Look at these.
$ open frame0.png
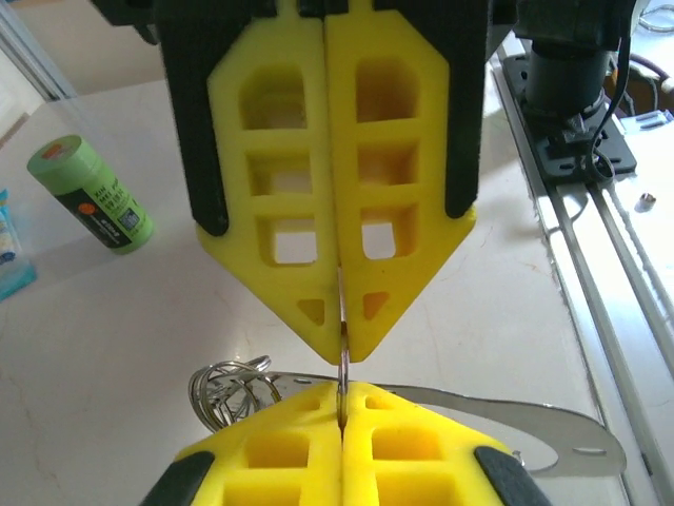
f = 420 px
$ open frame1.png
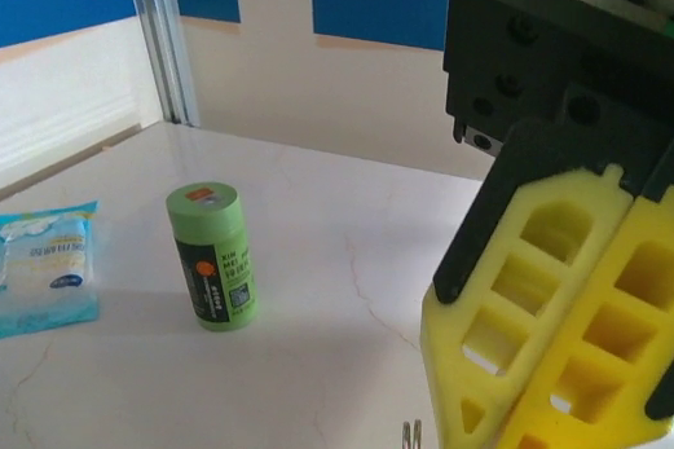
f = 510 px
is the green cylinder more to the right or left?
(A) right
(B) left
B
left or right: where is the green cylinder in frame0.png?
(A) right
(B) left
B
